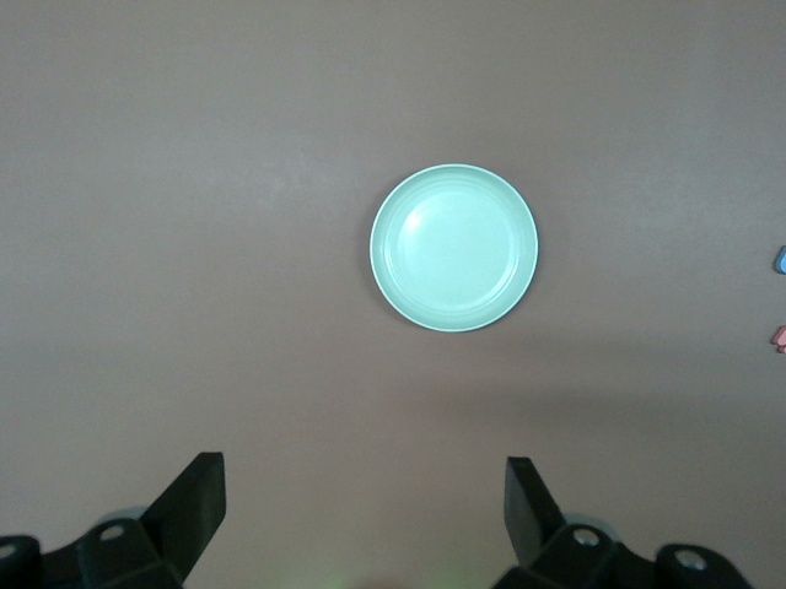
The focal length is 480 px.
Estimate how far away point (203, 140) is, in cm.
58.7
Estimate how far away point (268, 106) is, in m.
0.580
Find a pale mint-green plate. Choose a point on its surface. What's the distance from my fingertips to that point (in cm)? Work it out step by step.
Where the fingertips would meet: pixel (366, 479), depth ≈ 16.4 cm
Pale mint-green plate: pixel (455, 233), depth ≈ 58.5 cm
Forward = object depth - fingertip depth = 58.5 - 16.4 = 42.1 cm
Right of the fingertips ≈ 8.2 cm
Down from the fingertips ≈ -14.3 cm
Total distance = √(forward² + right² + down²) = √(42.1² + 8.2² + (-14.3)²) = 45.2 cm
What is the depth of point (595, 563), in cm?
9.7
